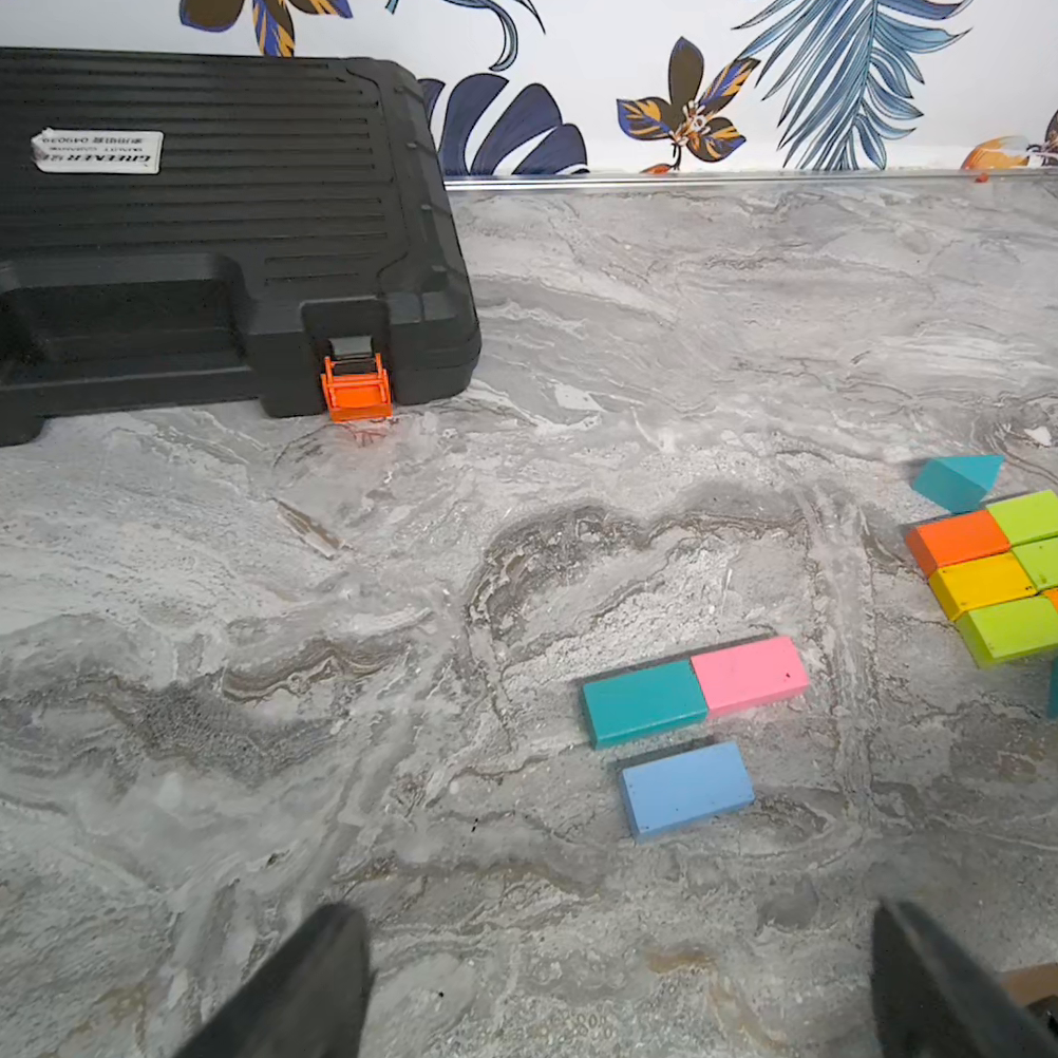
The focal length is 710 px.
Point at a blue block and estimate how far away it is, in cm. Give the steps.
Pixel: (690, 786)
Opposite edges: (628, 806), (746, 770)
Size in pixels = √((746 - 628)² + (806 - 770)²) = 123 px
Real size ≈ 6.1 cm
Depth = focal length · real size / size in pixels = 710 · 6.1 / 123 = 35.2 cm
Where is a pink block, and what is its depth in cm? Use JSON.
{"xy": [747, 676], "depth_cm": 37.7}
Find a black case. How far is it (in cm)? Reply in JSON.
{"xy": [42, 294], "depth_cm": 36.8}
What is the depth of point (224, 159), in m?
0.434
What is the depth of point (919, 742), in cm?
38.7
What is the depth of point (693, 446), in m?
0.474
